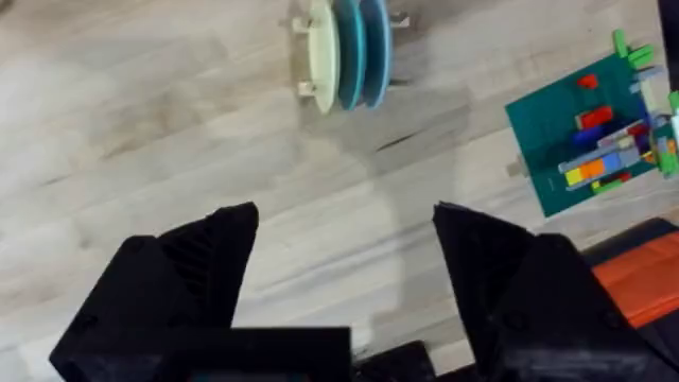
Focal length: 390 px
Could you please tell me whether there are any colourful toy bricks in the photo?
Yes, there are colourful toy bricks on the right side.

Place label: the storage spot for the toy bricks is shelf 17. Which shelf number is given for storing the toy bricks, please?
The toy bricks should go on shelf 17.

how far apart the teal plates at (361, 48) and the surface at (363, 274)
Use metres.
0.298m

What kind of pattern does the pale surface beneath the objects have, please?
Wood grain

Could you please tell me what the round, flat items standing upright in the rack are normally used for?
Serving food

